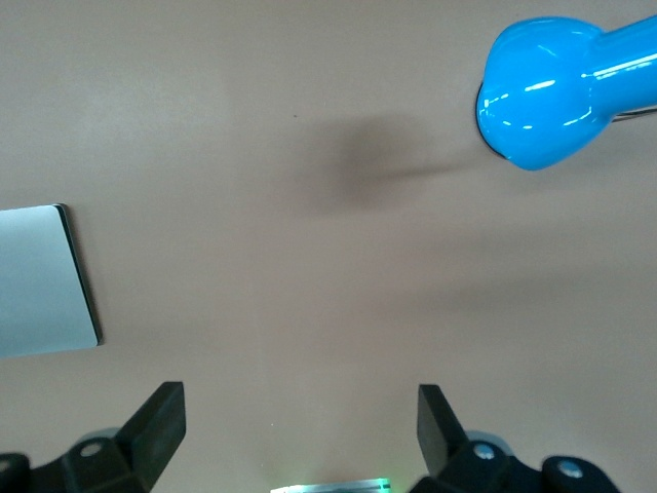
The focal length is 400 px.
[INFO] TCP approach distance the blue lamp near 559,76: 12.5 centimeters.
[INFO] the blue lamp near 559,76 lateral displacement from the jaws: Right: 17.0 centimeters.
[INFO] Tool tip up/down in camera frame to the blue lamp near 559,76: Up.
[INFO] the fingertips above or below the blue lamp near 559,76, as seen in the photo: Below.
